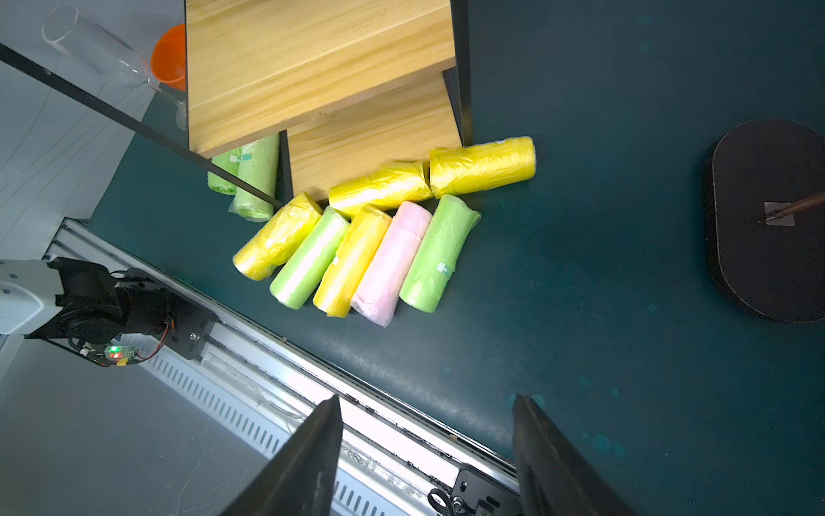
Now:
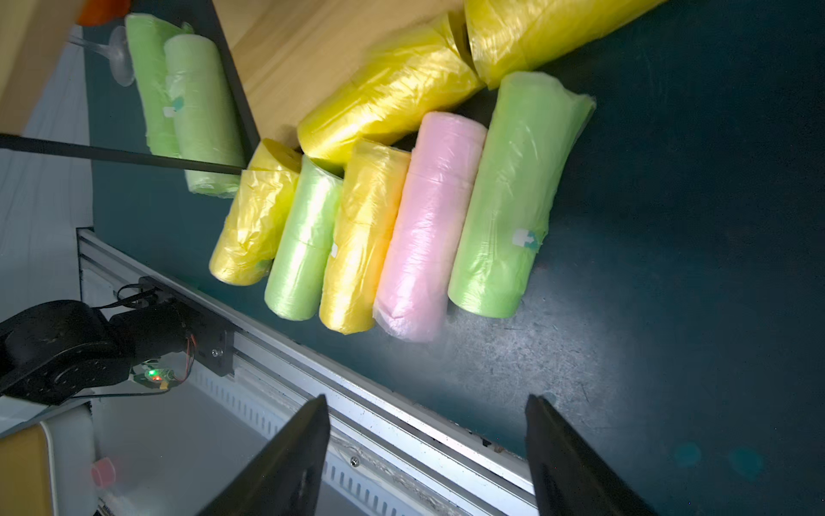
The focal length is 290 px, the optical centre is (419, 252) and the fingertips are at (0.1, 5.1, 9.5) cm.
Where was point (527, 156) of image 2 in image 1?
[449, 231]
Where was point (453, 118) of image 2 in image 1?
[417, 206]
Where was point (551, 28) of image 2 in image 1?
[464, 181]
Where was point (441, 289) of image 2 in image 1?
[395, 291]
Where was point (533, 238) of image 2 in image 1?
[447, 269]
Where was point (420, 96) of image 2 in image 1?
[403, 193]
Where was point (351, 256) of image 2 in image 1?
[346, 265]
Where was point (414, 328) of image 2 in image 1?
[375, 312]
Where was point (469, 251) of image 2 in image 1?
[414, 272]
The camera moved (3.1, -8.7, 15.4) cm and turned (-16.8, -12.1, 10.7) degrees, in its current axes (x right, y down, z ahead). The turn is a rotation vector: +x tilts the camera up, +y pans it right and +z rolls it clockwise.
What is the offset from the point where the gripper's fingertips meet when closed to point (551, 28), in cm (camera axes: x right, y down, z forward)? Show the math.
Match in image 1: (464, 181)
Lens distortion: small
Corrected for the turn = (464, 181) rotated by (16.8, 12.1, -10.7) degrees = (515, 58)
Disparity in x = 515 − 551 = -36 px
Pixels from centre = 515 − 419 = 96 px
Depth = (focal length × move right − pixels from centre × move ahead) / disparity = (290 × 3.1 − 96 × 15.4) / (-36) = (899 − 1478.4) / (-36) = -579.4 / (-36) = 16.1 cm
Right of the camera ≈ 7.4 cm
Down from the camera ≈ -11.7 cm
From the fingertips = (right, down, depth) − fingertips = (7.4, -11.7, 16.1) − (0.1, 5.1, 9.5) = (7.3, -16.8, 6.6) cm
Between the fingers? no
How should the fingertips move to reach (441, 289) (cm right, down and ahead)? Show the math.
Match in image 1: (395, 291)
Lens distortion: small
Corrected for the turn = (395, 291) rotated by (16.8, 12.1, -10.7) degrees = (456, 203)
Disparity in y = 203 − 289 = -86 px
Pixels from centre = 203 − 252 = -49 px
Depth = (focal length × move down − pixels from centre × move ahead) / disparity = (290 × (-8.7) − (-49) × 15.4) / (-86) = (-2523 − (-754.6)) / (-86) = -1768.4 / (-86) = 20.6 cm
Right of the camera ≈ 1.6 cm
Down from the camera ≈ 2.4 cm
From the fingertips = (right, down, depth) − fingertips = (1.6, 2.4, 20.6) − (0.1, 5.1, 9.5) = (1.5, -2.7, 11.1) cm
Between the fingers? no
